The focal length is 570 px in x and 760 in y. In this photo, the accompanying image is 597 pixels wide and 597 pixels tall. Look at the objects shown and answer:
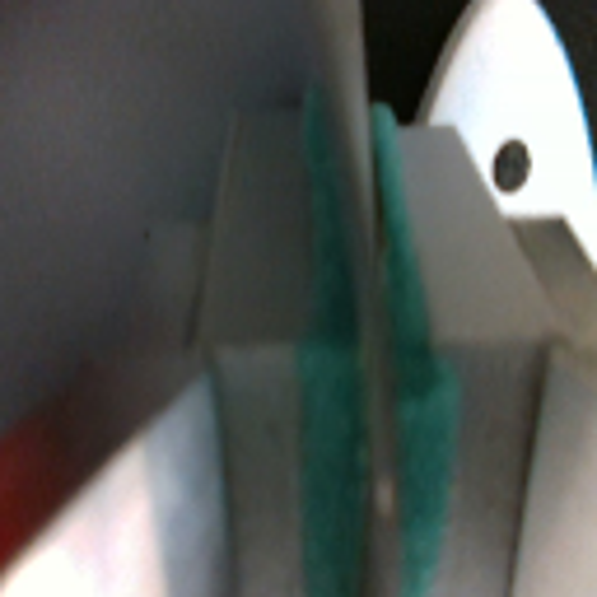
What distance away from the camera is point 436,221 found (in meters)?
0.068

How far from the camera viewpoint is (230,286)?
61mm

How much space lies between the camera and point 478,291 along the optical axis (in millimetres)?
59

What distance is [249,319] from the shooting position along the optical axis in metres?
0.057

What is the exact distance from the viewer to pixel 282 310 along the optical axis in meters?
0.058
